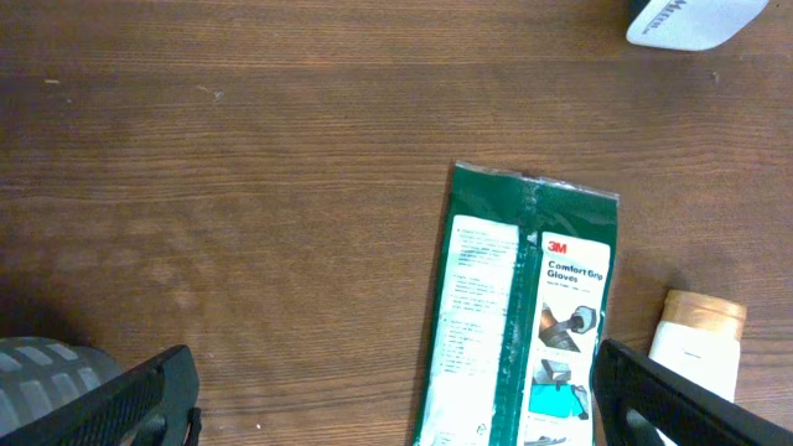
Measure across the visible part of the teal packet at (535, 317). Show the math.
Physical size ~ 13.2 cm
Edges: (436, 303), (602, 327)
Size in the image = sqrt((602 - 436)**2 + (327 - 303)**2) = 168 px
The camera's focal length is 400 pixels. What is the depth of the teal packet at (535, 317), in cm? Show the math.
Distance = focal length * physical size / size in the image = 400 * 13.2 / 168 = 31.4 cm
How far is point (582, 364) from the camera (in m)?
0.30
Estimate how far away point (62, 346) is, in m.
0.26
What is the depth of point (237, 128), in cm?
32.1
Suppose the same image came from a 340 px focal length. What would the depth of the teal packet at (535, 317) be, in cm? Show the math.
Distance = focal length * physical size / size in the image = 340 * 13.2 / 168 = 26.7 cm
